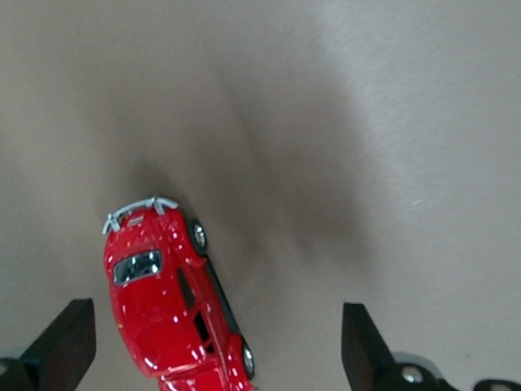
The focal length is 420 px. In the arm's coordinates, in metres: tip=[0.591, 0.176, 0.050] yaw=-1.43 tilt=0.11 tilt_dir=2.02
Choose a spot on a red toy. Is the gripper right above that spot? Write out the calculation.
Red toy: pixel (178, 327)
Going straight down, the gripper lands at: (238, 262)
Error right in the image: about -0.022 m
Error up in the image: about -0.016 m
Image right, in the arm's axes = (cos(yaw), sin(yaw)) = (cos(-1.43), sin(-1.43)) = (0.140, -0.990)
Image up, in the arm's axes = (-sin(yaw), cos(yaw)) = (0.990, 0.140)
Move = error right * image right + error up * image up = -0.022 * (0.140, -0.990) + (-0.016) * (0.990, 0.140) = (-0.019, 0.020) m
Goal = tip + move = (0.591, 0.176) + (-0.019, 0.020) = (0.572, 0.196) m
Distance to move = sqrt((-0.019)^2 + 0.020^2) = 0.028 m
Lined up (within 0.02 m)? 0.028 >= 0.02, so no
